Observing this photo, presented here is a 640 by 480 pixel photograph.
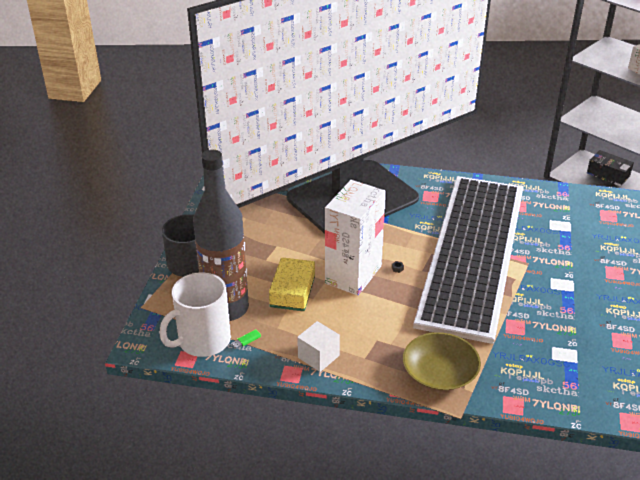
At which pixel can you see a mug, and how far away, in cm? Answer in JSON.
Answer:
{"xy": [199, 323], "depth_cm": 133.1}

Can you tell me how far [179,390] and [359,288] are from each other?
0.925 m

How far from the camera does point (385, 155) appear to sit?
10.141ft

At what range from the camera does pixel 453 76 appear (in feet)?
5.520

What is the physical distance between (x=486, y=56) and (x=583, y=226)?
7.163 ft

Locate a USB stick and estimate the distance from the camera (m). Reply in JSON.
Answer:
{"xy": [246, 339], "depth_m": 1.394}

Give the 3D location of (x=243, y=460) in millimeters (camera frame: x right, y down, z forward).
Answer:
(-181, 522, 2072)

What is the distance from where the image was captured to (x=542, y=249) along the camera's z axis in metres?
1.582

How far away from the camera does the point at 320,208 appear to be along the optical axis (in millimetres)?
1663

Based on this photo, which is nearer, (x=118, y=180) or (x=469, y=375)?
(x=469, y=375)

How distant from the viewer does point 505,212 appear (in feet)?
5.379

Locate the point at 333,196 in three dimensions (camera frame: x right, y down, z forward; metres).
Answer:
(0.026, -0.084, 1.693)

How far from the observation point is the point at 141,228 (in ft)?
9.083

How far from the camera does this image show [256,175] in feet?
4.976

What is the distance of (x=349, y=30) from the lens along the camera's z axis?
146.8 centimetres

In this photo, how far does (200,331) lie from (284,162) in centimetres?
36.1

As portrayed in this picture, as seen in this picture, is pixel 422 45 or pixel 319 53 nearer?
pixel 319 53

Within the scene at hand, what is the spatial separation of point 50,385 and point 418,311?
121.5 centimetres

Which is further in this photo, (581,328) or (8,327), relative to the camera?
(8,327)
